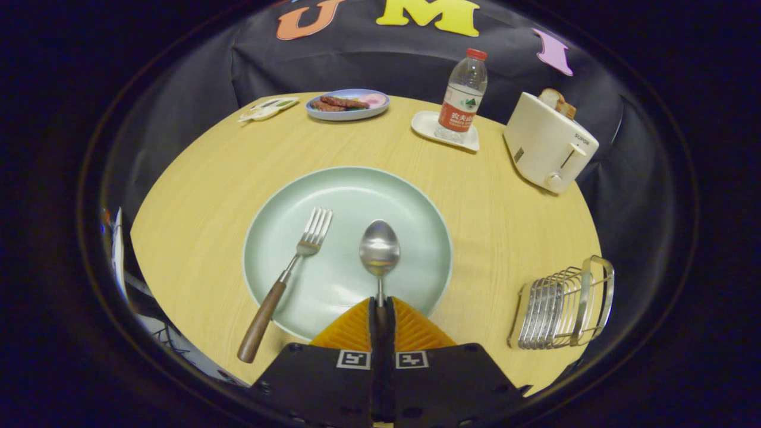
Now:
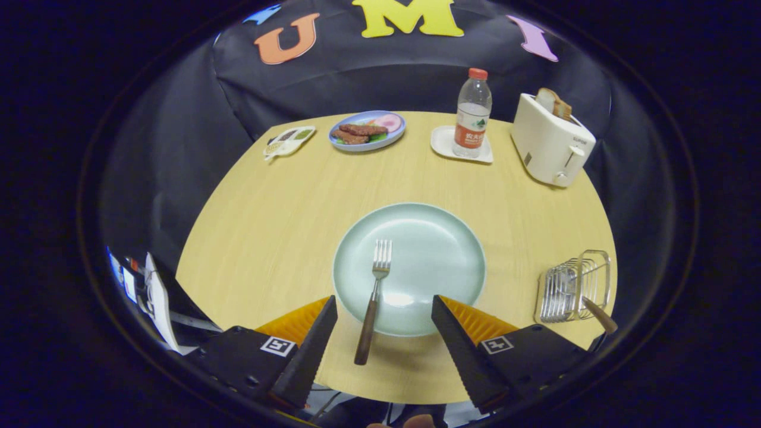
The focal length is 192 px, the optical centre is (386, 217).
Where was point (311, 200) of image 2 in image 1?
[263, 160]
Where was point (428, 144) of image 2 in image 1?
[409, 122]
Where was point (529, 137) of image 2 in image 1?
[523, 132]
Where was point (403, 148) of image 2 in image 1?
[380, 123]
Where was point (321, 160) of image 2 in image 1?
[291, 126]
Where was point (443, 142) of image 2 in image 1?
[426, 124]
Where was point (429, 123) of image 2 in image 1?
[417, 107]
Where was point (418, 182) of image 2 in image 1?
[385, 155]
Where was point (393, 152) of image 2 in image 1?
[367, 125]
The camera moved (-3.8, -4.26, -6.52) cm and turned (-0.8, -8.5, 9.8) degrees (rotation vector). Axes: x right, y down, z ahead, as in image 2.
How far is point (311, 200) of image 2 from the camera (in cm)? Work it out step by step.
Match in image 1: (263, 160)
Lens distortion: too large to triangulate
Depth by eye ≈ 36.1 cm
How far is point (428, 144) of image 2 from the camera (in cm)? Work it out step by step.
Match in image 1: (409, 122)
Lens distortion: too large to triangulate
Depth by eye ≈ 41.7 cm
